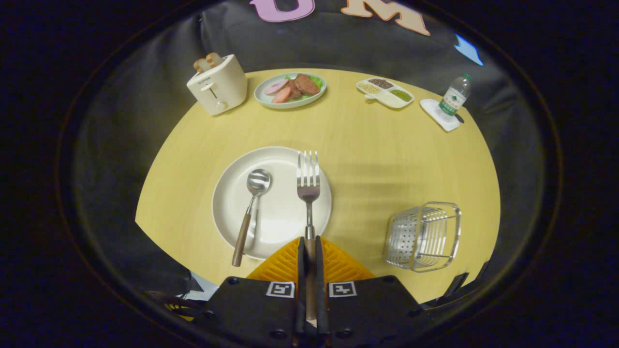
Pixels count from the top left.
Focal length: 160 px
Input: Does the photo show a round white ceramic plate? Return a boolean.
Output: True
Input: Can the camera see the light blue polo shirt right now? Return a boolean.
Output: False
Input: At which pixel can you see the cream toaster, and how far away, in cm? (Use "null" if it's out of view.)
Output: (218,86), 29.2 cm
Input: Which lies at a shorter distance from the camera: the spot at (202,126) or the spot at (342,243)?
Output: The spot at (342,243).
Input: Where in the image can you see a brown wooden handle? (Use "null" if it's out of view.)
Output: (243,234)
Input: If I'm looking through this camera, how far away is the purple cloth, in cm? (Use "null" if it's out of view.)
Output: null
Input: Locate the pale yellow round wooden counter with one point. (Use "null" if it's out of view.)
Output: (367,140)
